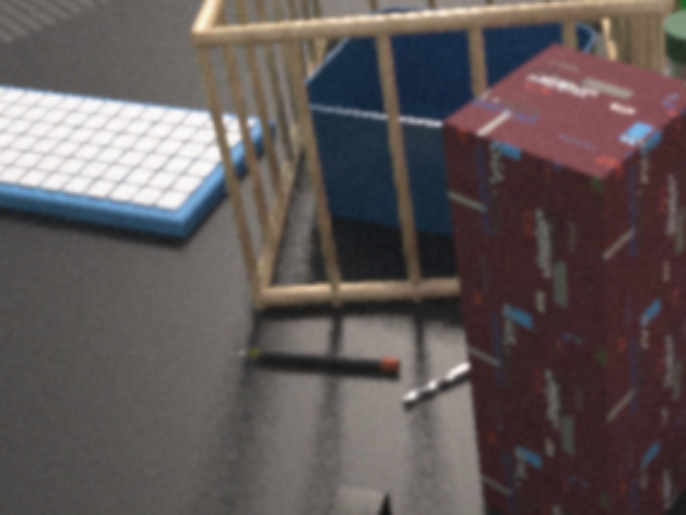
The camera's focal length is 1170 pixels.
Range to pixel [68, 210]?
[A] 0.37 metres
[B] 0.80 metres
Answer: B
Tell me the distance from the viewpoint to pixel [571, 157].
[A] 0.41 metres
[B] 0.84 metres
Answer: A
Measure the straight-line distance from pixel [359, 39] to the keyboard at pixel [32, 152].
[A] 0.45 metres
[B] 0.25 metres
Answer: B
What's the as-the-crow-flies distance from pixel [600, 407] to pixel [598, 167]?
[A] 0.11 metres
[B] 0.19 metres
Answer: A
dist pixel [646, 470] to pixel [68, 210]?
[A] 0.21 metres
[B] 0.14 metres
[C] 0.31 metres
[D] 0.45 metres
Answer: D
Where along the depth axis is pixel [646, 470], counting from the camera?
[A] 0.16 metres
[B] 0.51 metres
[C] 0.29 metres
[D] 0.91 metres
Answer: B
